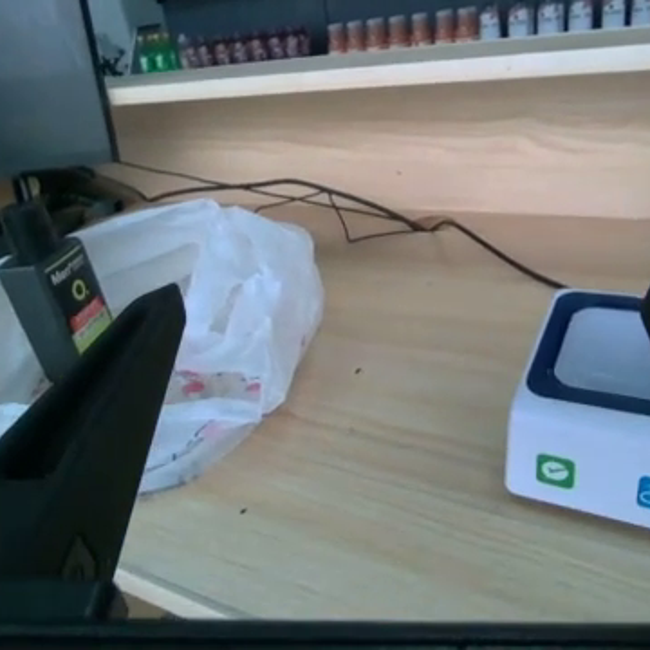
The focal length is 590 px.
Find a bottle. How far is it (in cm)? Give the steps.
Location: (46, 273)
Opposite edges: (11, 305), (90, 266)
Size in pixels = √((90 − 11)² + (305 − 266)²) = 88 px
Physical size ≈ 6.6 cm
Distance from the camera = focal length × physical size / size in pixels = 590 × 6.6 / 88 = 44.2 cm
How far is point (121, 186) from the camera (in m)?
0.876
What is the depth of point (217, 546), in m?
0.325
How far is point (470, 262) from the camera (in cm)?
55.2
